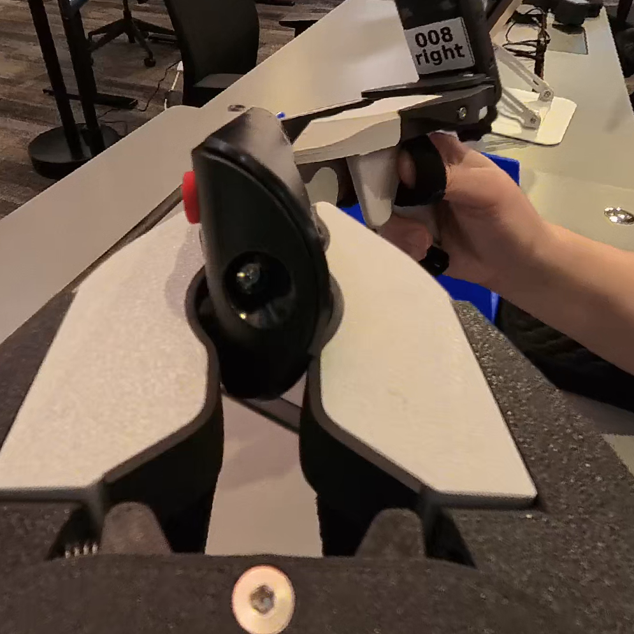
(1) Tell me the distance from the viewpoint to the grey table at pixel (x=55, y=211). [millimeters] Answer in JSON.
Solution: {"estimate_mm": 601}
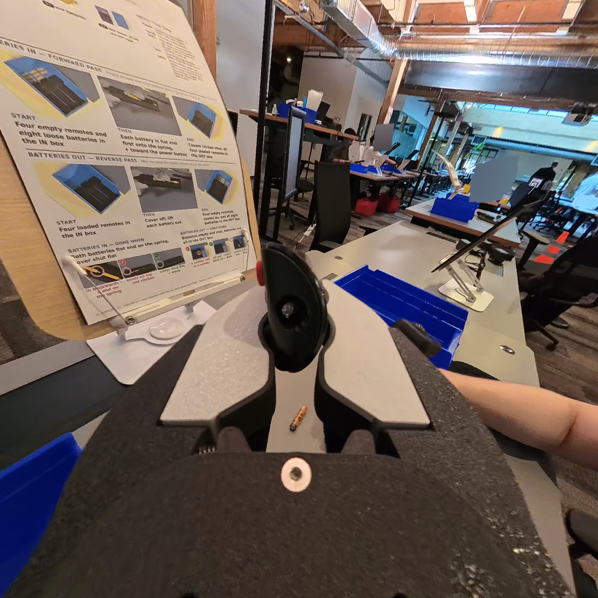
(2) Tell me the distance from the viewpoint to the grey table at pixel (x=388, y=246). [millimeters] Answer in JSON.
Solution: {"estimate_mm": 1344}
